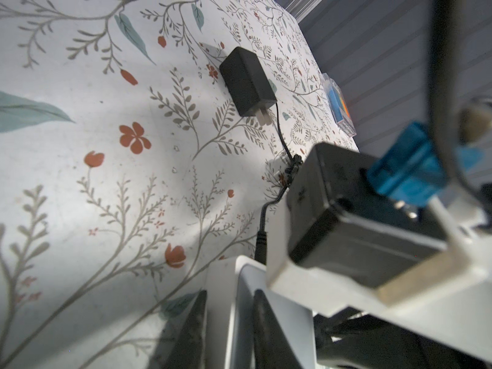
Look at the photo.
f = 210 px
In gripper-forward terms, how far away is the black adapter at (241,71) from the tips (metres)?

0.141 metres more.

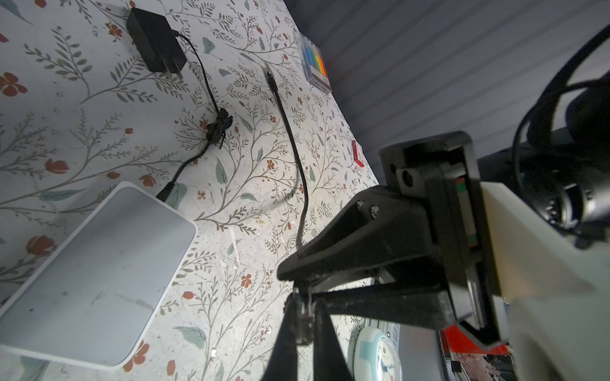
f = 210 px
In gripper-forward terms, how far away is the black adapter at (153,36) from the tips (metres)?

0.206 metres more.

